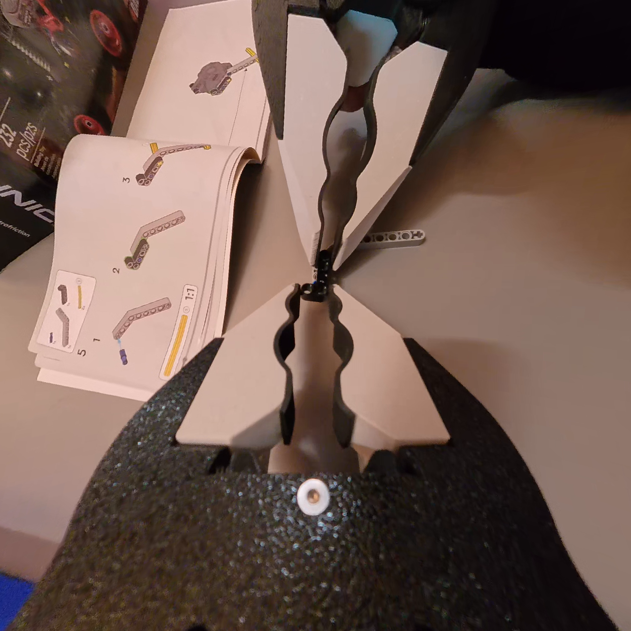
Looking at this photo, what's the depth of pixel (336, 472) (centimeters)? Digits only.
14.5

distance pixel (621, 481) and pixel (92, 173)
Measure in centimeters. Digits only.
35.3

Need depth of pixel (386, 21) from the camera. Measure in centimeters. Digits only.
11.3

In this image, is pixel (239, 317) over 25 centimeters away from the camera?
no

